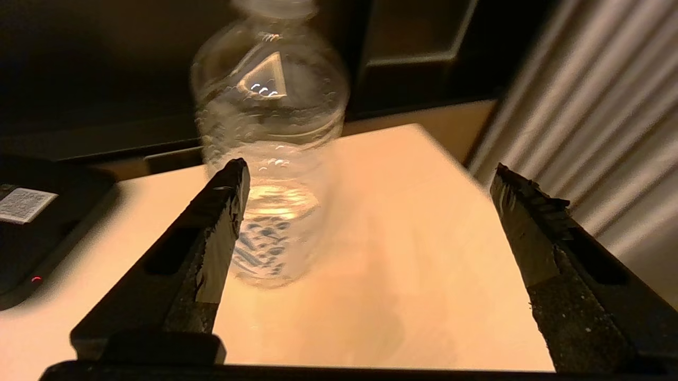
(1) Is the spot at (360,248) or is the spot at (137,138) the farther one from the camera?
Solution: The spot at (137,138)
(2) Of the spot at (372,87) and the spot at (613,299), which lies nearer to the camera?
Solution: The spot at (613,299)
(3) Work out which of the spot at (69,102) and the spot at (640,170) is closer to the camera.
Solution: The spot at (69,102)
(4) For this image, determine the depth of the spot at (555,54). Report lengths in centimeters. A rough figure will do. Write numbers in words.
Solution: Fifty-five centimetres
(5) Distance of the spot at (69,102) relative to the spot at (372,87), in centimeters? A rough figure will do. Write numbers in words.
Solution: Forty-three centimetres
